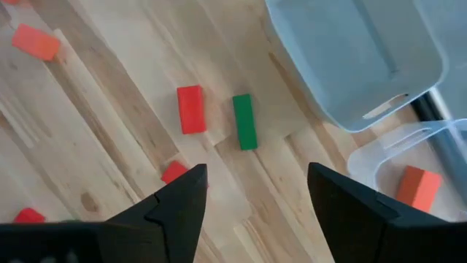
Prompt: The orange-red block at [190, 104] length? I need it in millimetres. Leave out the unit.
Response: 60

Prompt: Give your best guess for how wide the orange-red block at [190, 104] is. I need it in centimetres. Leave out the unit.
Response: 3.1

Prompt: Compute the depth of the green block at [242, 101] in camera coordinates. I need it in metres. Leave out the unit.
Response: 0.321

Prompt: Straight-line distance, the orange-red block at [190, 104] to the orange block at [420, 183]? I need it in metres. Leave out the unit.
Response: 0.328

